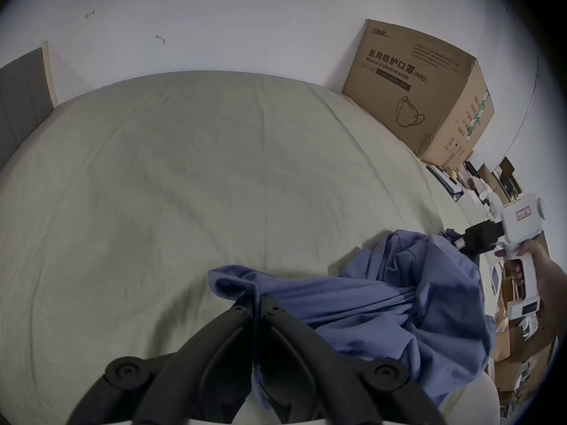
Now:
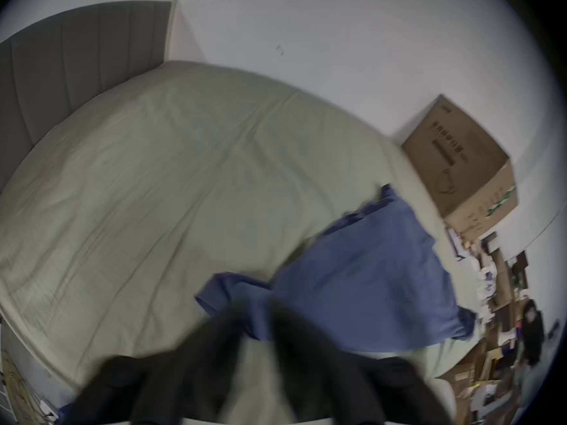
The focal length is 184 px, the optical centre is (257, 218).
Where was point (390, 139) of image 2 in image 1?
[325, 87]
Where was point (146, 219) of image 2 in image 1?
out of view
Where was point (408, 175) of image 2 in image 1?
[360, 118]
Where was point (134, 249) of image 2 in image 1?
out of view
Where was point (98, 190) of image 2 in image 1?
out of view
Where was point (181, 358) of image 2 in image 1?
on the gripper
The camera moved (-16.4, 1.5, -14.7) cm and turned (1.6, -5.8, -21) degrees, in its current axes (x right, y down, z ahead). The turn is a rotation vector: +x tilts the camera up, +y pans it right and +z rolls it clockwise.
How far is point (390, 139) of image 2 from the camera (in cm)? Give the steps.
Match in image 1: (325, 87)
Lens distortion: too large to triangulate
Depth ≈ 83.7 cm
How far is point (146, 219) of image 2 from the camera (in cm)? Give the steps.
Match in image 1: out of view, so can't triangulate
Depth ≈ 21.4 cm
